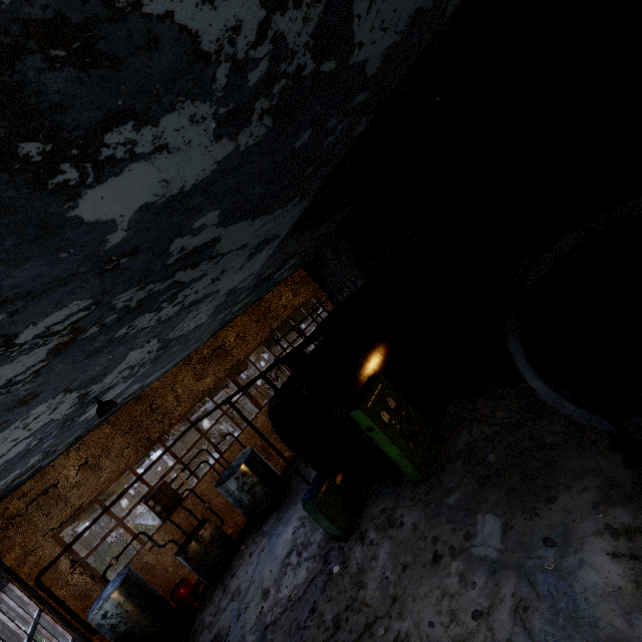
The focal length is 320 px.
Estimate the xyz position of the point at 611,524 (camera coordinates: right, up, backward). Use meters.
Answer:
(4.03, -2.82, -4.45)

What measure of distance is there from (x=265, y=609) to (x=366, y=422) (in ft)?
18.6

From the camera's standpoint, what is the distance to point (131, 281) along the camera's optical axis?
432 cm

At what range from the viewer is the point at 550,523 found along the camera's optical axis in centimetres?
502

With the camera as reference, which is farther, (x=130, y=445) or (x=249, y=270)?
(x=130, y=445)

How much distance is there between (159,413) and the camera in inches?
523

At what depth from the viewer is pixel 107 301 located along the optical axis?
4.27 m

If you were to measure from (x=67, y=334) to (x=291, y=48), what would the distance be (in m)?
4.22

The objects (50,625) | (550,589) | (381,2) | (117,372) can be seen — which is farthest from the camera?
(50,625)

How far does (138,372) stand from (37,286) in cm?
742

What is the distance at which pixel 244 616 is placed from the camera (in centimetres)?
866

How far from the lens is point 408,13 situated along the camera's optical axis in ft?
13.3

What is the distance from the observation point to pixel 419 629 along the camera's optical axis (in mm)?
5184

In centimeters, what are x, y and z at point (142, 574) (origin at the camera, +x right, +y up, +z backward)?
(-607, -863, -1094)

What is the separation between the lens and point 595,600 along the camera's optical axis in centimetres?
397

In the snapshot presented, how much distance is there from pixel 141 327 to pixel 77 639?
31.1ft

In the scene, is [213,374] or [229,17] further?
[213,374]

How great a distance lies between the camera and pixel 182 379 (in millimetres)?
14336

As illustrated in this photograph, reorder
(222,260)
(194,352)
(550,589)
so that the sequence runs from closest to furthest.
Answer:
1. (550,589)
2. (222,260)
3. (194,352)

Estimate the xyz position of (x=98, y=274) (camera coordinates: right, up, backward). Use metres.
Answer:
(-2.47, 0.52, -3.57)

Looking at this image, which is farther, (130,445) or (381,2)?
(130,445)

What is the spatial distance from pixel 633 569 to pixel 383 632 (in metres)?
3.95

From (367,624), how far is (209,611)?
23.2 ft
